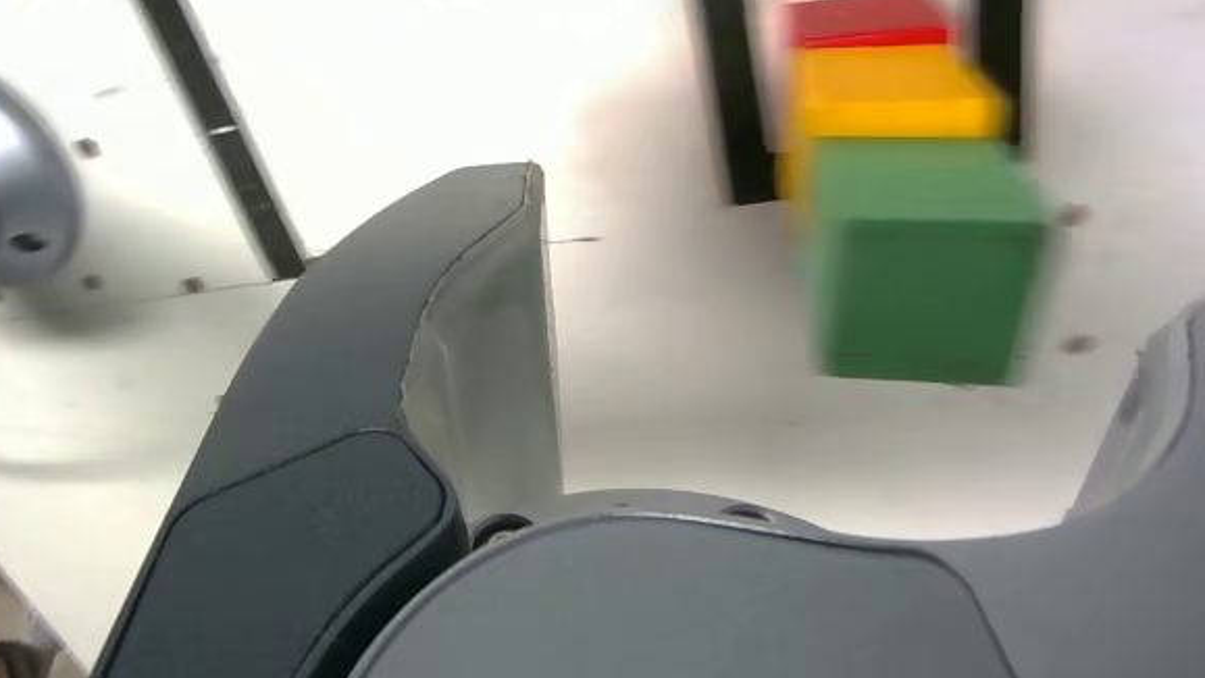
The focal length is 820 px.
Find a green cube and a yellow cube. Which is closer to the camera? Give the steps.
Green cube: at (929, 229), depth ≈ 15.4 cm
Yellow cube: at (920, 90), depth ≈ 18.5 cm
Comparison: 15.4 < 18.5
Answer: green cube
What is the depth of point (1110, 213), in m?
0.268
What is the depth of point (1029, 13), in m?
0.241
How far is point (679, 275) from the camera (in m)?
0.308
